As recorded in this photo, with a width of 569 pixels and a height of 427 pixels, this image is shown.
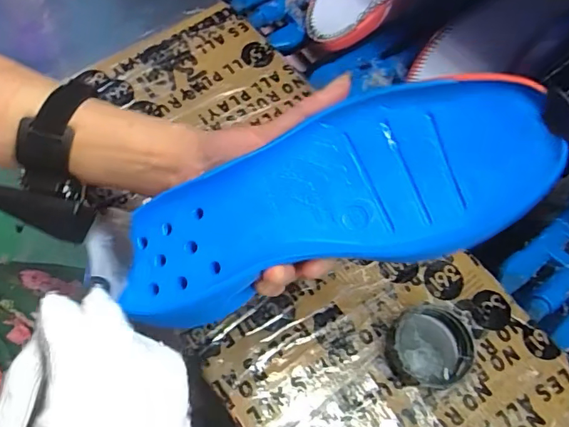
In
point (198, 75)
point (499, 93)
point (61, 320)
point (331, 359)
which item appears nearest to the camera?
point (61, 320)

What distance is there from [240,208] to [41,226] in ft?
0.510

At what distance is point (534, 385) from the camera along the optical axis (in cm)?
39.5

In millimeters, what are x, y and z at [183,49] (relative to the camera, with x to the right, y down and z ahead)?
(-105, -168, 497)

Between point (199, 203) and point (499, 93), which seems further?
point (199, 203)

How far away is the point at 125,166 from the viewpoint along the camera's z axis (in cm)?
33.2

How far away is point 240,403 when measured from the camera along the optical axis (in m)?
0.357

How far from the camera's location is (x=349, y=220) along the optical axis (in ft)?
0.938

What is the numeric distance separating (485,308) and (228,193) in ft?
0.814

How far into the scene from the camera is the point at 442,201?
27.4cm

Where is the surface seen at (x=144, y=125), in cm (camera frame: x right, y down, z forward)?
(-9.8, -6.1, 33.5)

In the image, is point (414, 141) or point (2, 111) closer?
point (414, 141)

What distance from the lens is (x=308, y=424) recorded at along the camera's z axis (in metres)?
0.361

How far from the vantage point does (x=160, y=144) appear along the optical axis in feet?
1.086

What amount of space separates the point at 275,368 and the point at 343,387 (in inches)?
2.15

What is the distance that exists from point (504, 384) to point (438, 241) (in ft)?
0.638

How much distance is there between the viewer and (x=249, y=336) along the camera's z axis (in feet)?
1.250

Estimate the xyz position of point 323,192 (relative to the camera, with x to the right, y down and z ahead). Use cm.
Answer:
(2.3, -1.2, 29.2)

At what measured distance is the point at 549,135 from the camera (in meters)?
0.248

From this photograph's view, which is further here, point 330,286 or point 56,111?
point 330,286

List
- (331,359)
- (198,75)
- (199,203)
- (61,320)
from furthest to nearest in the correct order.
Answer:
(198,75) → (331,359) → (199,203) → (61,320)
